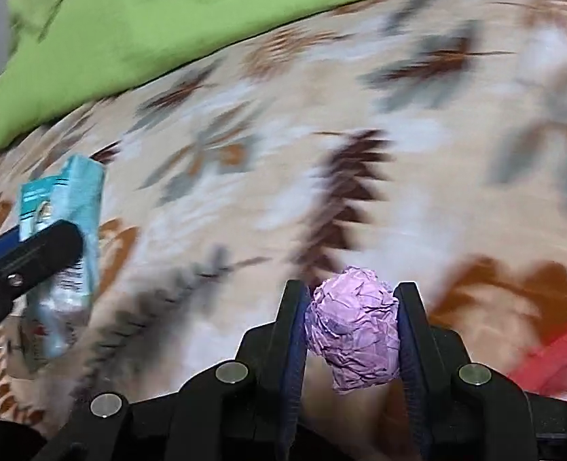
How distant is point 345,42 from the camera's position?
0.466 meters

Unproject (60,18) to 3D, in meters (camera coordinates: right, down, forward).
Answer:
(-0.461, -0.395, 0.665)

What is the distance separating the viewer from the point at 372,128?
0.343 meters

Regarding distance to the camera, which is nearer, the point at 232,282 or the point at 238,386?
the point at 238,386

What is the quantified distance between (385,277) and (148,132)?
1.322ft

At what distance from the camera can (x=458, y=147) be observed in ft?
0.936

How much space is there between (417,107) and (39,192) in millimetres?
297

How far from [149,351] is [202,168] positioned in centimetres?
19.8

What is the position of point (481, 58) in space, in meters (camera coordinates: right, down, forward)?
(0.189, -0.165, 0.345)

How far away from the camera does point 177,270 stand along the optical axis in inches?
13.00

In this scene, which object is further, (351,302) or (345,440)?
(345,440)

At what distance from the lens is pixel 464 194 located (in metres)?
0.258

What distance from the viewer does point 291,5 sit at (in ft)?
1.836

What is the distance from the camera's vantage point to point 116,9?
639mm

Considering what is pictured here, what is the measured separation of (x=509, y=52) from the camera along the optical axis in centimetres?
33.1

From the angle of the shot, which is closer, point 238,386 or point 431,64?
point 238,386

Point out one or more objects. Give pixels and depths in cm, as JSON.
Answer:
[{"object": "leaf-print blanket", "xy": [423, 137], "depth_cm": 30.8}]
